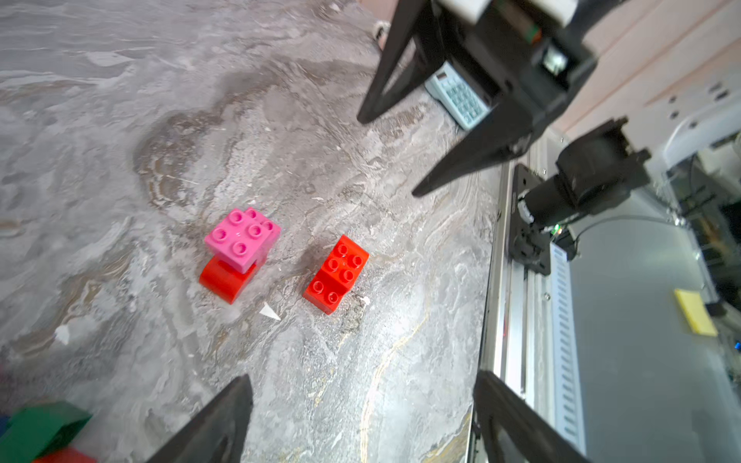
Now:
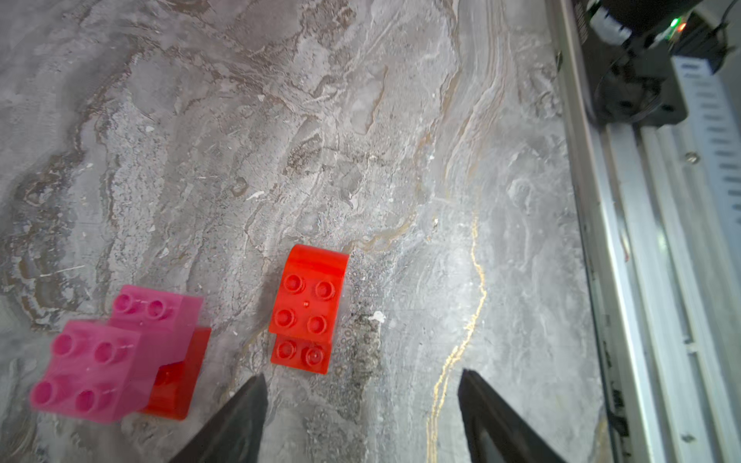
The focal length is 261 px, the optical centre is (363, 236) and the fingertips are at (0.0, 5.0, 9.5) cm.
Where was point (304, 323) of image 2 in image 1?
[341, 273]
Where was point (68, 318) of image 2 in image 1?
[176, 209]
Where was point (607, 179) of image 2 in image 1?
[505, 288]
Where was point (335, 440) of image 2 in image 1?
[319, 358]
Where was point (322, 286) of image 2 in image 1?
[356, 259]
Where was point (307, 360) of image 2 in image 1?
[328, 298]
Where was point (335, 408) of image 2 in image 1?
[325, 340]
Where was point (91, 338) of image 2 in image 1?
[245, 221]
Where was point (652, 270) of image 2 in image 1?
[514, 345]
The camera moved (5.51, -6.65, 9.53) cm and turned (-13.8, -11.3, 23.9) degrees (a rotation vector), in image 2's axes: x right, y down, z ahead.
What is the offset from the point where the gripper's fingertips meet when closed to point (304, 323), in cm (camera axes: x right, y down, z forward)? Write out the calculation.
Match in image 1: (341, 273)
Lens distortion: small
Corrected for the turn = (341, 273) rotated by (13.8, 11.3, -23.9) degrees = (395, 206)
Disparity in y = 206 - 323 = -117 px
Pixels from centre = 206 - 236 = -30 px
Depth = (focal length * move down - pixels from centre * move ahead) / disparity = (261 * (-6.65) - (-30) * 9.53) / (-117) = (-1735.65 - (-285.9)) / (-117) = -1449.75 / (-117) = 12.4 cm
Right of the camera ~ -2.8 cm
Down from the camera ~ 3.9 cm
Offset = (right, down, depth) - fingertips = (-2.8, 3.9, 12.4) - (0.0, 5.0, 9.5) = (-2.8, -1.1, 2.9) cm
Between the fingers? no
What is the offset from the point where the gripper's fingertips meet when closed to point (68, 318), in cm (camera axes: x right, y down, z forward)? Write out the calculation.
Match in image 1: (176, 209)
Lens distortion: small
Corrected for the turn = (176, 209) rotated by (13.8, 11.3, -23.9) degrees = (234, 214)
Disparity in x = 234 - 68 = 166 px
Pixels from centre = 234 - 363 = -129 px
Depth = (focal length * move right - pixels from centre * move ahead) / disparity = (261 * 5.51 - (-129) * 9.53) / 166 = (1438.11 - (-1229.37)) / 166 = 2667.48 / 166 = 16.1 cm
Right of the camera ~ -18.3 cm
Down from the camera ~ 4.7 cm
Offset = (right, down, depth) - fingertips = (-18.3, 4.7, 16.1) - (0.0, 5.0, 9.5) = (-18.3, -0.3, 6.6) cm
Between the fingers? no
